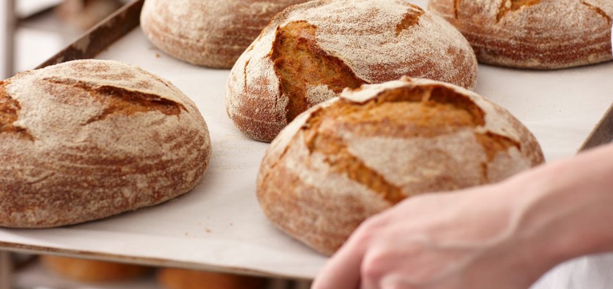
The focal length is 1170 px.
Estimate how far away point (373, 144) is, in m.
0.856
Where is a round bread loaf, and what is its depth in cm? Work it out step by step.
Location: (384, 155)
Endpoints: (257, 190), (517, 121)
Size in pixels = sqrt((517 - 257)^2 + (190 - 121)^2) = 269 px
Real size ≈ 20.0 cm
Depth = focal length * real size / size in pixels = 1170 * 20.0 / 269 = 87.0 cm
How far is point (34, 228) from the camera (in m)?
0.924
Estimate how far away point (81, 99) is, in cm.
93.9
